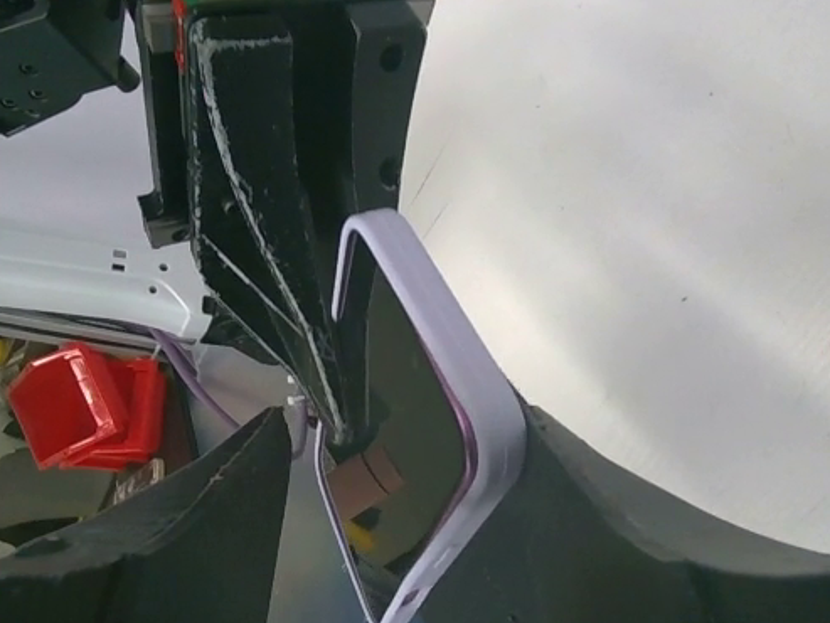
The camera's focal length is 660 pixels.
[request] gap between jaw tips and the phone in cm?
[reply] 1.3 centimeters
